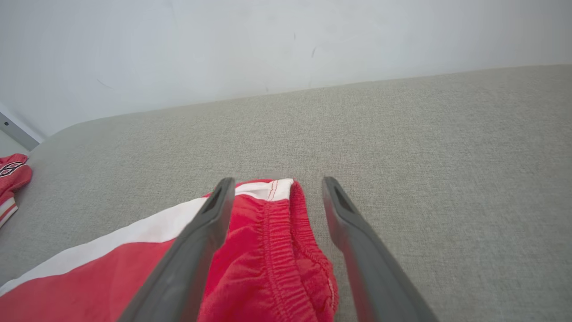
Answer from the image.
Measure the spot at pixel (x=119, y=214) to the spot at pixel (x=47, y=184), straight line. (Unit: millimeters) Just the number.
184
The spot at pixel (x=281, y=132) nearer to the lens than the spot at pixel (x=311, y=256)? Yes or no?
no
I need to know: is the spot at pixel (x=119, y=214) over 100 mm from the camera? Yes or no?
yes
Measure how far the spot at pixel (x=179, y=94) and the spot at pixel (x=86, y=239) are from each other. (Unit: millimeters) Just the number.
422
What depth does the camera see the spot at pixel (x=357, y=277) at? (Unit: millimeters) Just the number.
66
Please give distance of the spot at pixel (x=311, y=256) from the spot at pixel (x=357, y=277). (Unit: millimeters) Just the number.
79
